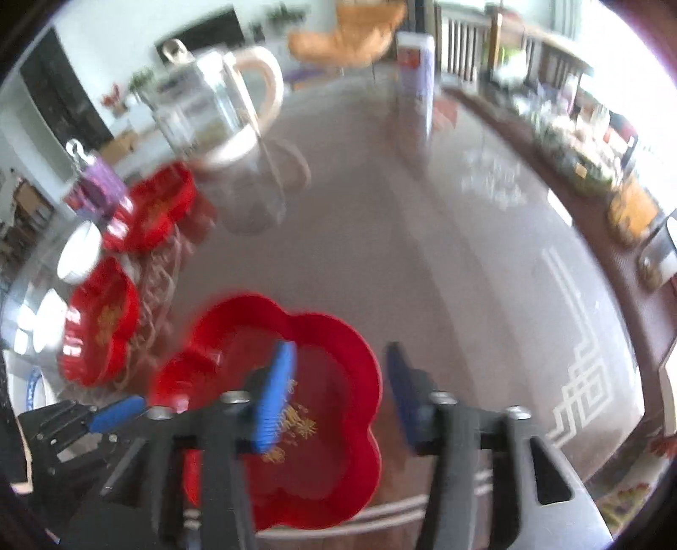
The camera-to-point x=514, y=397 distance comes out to 156mm.
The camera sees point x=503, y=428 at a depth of 62mm.
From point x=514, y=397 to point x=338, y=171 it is 301mm.
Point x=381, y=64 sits 1605mm from the camera.
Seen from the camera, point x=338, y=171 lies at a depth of 301mm.
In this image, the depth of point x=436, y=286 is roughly 213mm.
